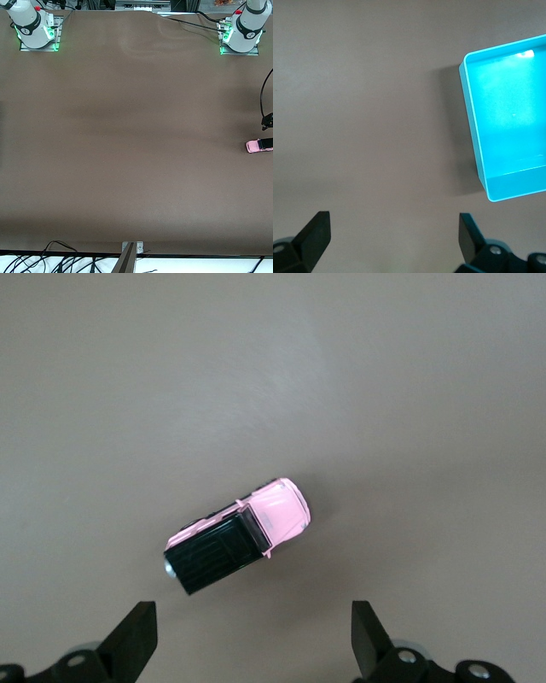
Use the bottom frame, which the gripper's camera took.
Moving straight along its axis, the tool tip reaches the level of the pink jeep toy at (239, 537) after 9.9 centimetres.
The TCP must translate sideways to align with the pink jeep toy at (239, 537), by 1.9 centimetres left.
